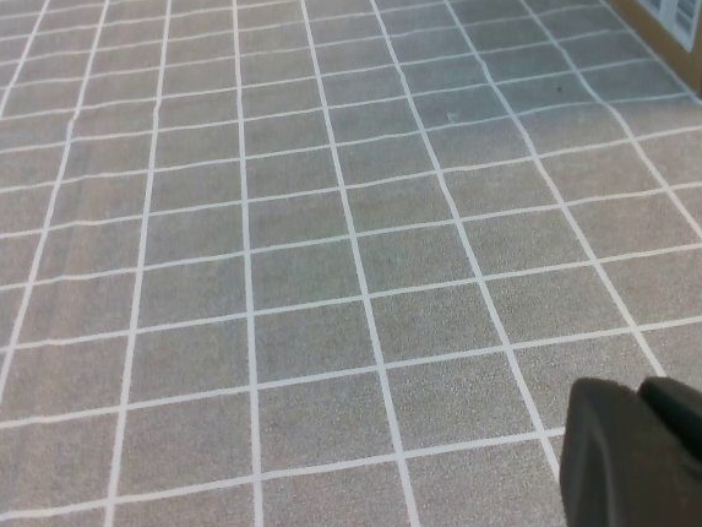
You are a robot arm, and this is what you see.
**From the camera, how far is the box at pixel (x=678, y=10) in cm?**
~40.4 centimetres

**how far is it pixel (x=20, y=465) to the box at pixel (x=678, y=10)
Report lengths in cm.**
~38.3 centimetres

**Estimate the camera's range to pixel (x=208, y=219). Report lengths in cm.**
~35.4 centimetres

**How far is pixel (x=264, y=267) to pixel (x=132, y=103) in cm?**
~17.9 centimetres

